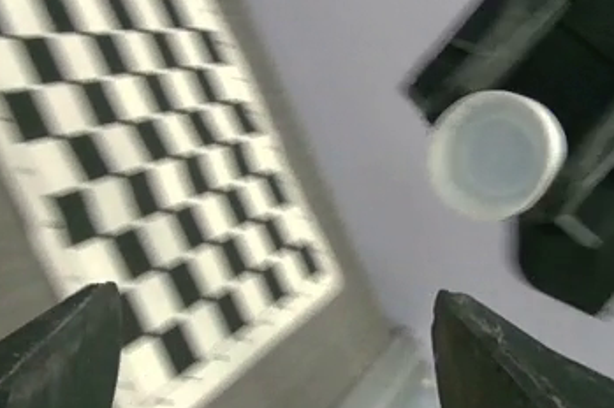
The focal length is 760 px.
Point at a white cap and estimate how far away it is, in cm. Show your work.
Location: (497, 153)
Edges: (458, 211), (526, 98)
Apparent size = √((526 - 458)² + (211 - 98)²) = 132 px
True size ≈ 3.1 cm
Distance = focal length × true size / apparent size = 760 × 3.1 / 132 = 17.8 cm
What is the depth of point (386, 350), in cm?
80.2
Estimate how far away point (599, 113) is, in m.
0.24
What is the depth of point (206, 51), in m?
0.71
